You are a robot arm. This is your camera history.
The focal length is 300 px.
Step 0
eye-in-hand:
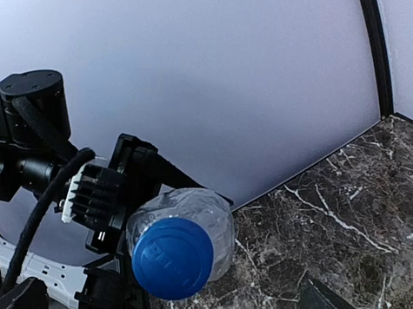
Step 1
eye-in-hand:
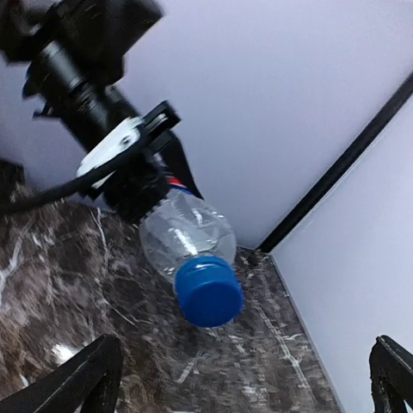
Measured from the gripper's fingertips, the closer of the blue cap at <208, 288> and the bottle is the blue cap.
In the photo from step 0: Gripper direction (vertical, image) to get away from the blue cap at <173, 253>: down.
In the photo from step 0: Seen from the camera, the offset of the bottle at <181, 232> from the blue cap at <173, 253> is 3mm right, 7mm up and 2mm forward.
